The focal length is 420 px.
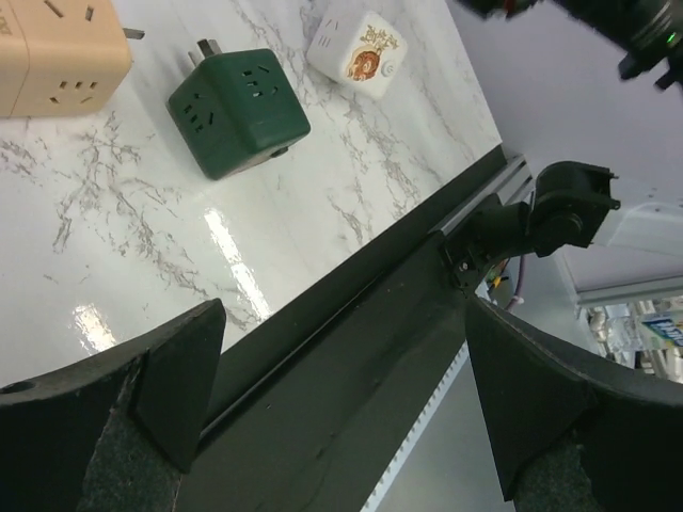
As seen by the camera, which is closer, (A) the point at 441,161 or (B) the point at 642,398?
(B) the point at 642,398

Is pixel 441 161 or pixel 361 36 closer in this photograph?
pixel 361 36

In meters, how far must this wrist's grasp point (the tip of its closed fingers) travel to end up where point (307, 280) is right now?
0.165

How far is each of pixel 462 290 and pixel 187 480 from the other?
0.334m

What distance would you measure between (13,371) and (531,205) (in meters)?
0.449

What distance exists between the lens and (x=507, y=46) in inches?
27.40

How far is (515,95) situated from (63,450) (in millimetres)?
798

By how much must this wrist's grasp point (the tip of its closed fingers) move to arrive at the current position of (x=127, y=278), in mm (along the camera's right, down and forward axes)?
(-115, -7, 70)

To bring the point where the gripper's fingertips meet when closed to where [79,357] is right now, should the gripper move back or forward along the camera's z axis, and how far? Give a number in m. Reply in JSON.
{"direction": "forward", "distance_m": 0.047}

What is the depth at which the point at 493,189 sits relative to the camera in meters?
0.613

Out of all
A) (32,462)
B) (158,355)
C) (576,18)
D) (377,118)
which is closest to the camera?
(32,462)

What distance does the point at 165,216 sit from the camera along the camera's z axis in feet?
0.797

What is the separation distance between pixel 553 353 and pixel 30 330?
210mm

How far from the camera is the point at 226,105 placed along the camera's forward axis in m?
0.231

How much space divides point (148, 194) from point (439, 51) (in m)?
0.495

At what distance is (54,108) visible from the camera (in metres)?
0.199

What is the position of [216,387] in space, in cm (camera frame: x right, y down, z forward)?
(-7.7, 7.6, 24.3)

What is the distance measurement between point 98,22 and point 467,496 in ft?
1.476

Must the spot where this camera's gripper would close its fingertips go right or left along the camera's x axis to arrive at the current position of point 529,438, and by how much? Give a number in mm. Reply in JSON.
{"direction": "right", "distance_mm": 44}

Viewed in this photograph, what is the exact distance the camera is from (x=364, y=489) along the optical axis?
0.298 m

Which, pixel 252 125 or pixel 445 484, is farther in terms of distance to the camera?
pixel 445 484

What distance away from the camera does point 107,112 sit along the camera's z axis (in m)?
0.231

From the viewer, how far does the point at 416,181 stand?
458mm

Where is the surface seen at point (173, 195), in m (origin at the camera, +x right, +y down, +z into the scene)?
(-0.104, -0.037, 0.249)

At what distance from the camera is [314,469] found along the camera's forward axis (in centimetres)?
27.2

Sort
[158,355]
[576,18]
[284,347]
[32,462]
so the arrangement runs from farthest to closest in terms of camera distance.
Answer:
[576,18], [284,347], [158,355], [32,462]

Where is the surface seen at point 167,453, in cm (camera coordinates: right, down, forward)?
(-4.5, 4.9, 10.3)
